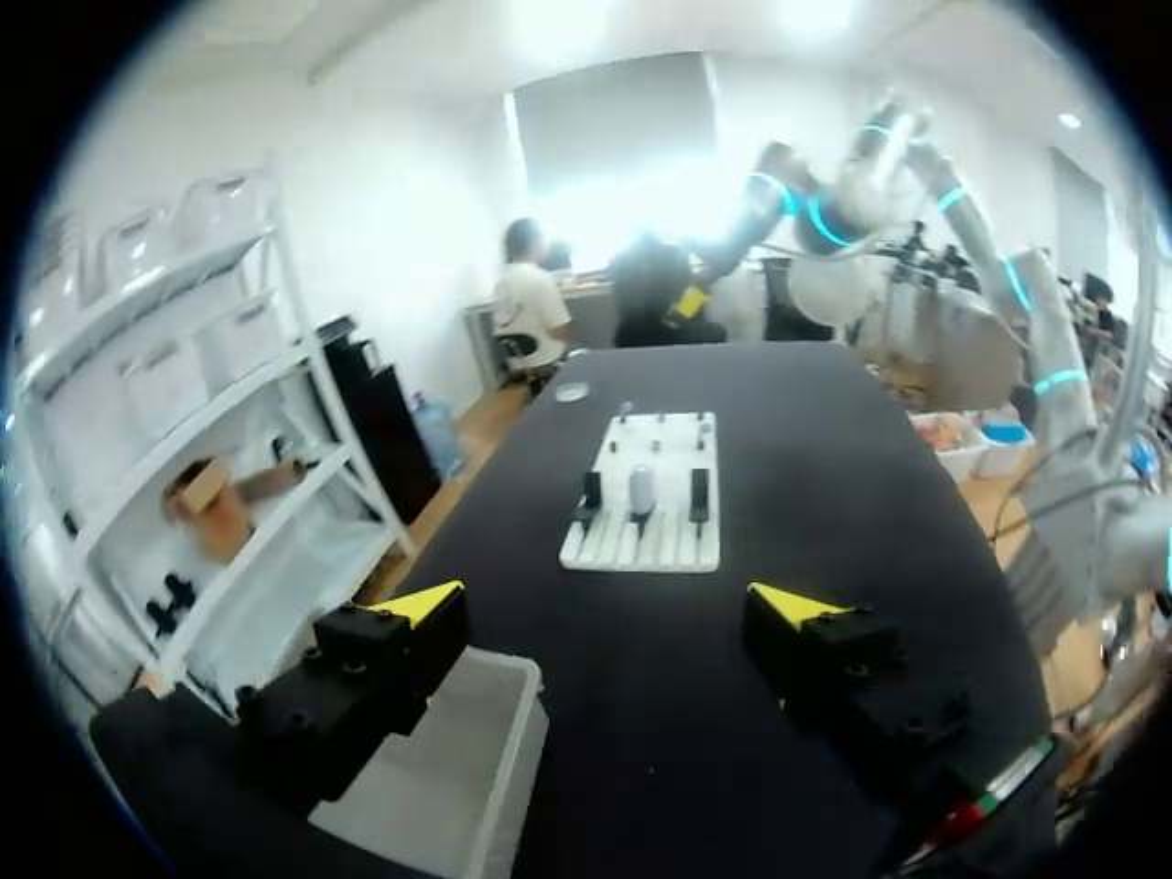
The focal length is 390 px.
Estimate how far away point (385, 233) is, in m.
1.741
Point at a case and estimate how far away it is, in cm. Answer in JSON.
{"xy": [641, 488], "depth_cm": 39.4}
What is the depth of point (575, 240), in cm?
270.5
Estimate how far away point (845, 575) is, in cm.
29.2
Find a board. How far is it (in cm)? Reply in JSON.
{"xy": [663, 442], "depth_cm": 53.1}
